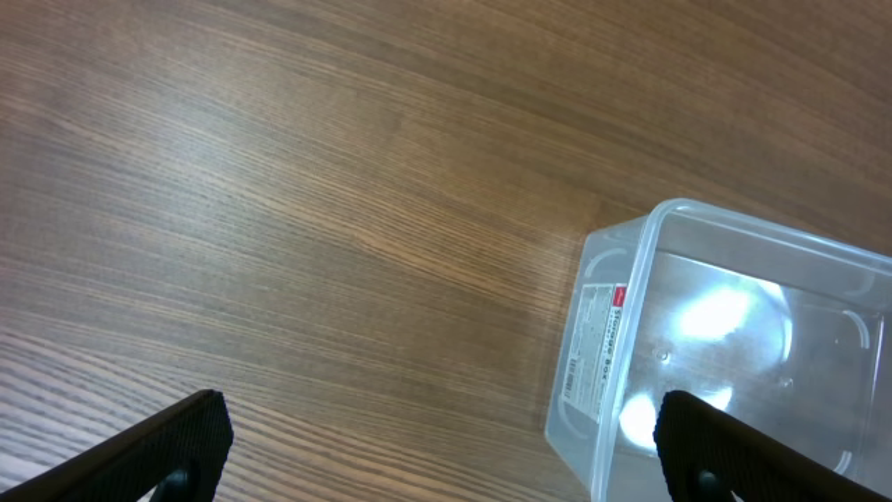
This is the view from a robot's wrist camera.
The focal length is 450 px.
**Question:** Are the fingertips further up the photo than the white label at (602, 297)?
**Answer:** no

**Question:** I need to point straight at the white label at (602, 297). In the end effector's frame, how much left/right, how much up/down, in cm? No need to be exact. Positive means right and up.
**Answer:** (10, -7)

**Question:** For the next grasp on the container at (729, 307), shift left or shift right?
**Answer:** right

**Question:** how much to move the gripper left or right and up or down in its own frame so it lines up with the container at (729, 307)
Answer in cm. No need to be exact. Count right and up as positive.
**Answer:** (23, -13)

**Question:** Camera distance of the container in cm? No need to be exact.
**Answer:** 36

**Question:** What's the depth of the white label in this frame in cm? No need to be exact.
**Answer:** 28

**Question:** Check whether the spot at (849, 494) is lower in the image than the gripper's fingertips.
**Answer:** yes

